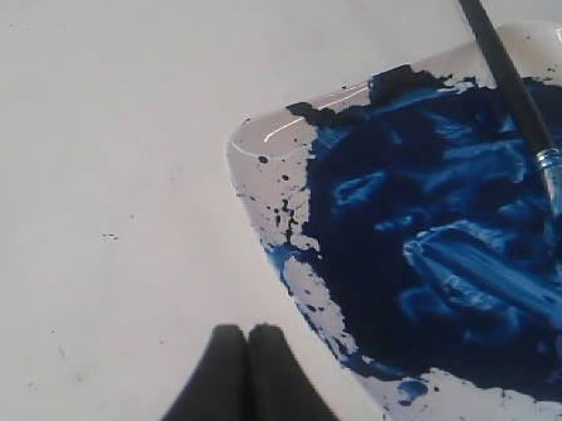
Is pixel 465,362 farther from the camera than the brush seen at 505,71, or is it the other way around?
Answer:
My answer is the brush seen at 505,71.
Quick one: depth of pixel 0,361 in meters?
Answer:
0.242 m from the camera.
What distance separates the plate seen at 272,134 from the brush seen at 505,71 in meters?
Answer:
Approximately 0.130 m.
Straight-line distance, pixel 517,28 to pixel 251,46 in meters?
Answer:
0.159 m or so.
